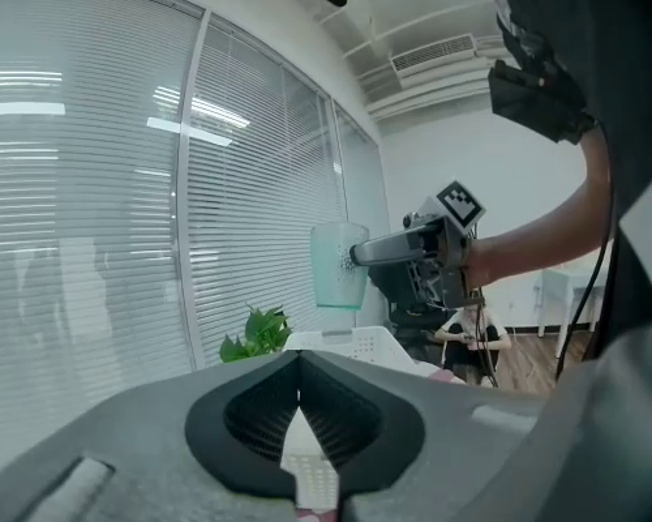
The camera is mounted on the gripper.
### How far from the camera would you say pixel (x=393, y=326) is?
230.1 cm

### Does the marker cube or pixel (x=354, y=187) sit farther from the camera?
Pixel (x=354, y=187)

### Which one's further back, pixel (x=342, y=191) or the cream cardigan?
No cream cardigan in view

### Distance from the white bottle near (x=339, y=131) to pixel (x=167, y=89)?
Not found

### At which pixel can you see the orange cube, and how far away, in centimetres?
Not in the image

